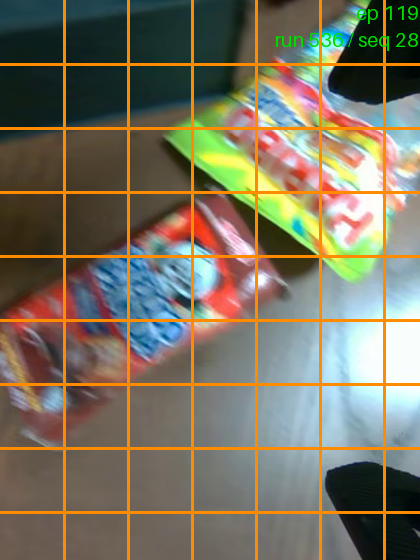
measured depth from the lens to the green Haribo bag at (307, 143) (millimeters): 234
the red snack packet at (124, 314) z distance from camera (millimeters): 192
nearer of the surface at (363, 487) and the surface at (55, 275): surface at (363, 487)
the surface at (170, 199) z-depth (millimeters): 251
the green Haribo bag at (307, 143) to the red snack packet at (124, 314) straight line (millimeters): 145
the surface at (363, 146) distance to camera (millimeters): 231
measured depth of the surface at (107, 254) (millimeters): 243
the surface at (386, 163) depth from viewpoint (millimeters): 228
